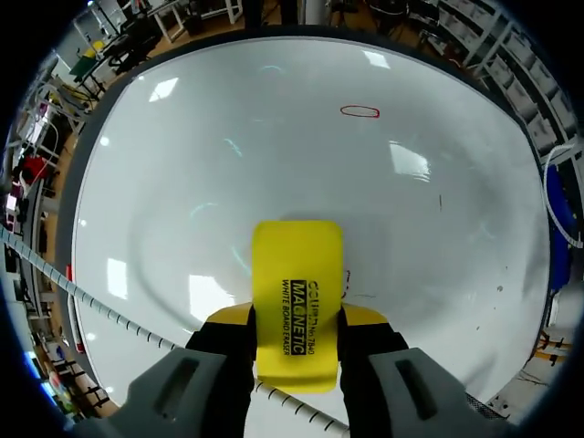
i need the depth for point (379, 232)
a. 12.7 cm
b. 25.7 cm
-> a
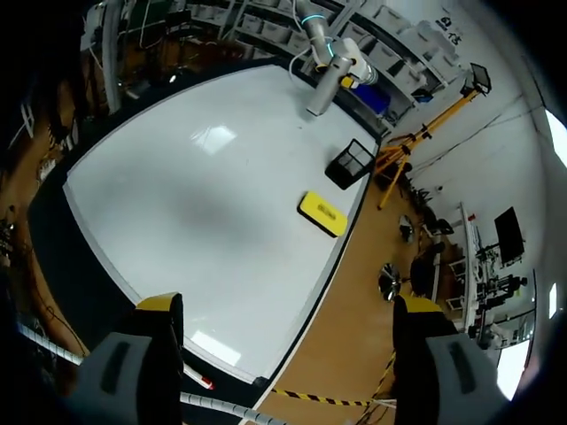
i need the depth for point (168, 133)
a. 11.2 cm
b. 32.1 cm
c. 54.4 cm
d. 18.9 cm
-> b
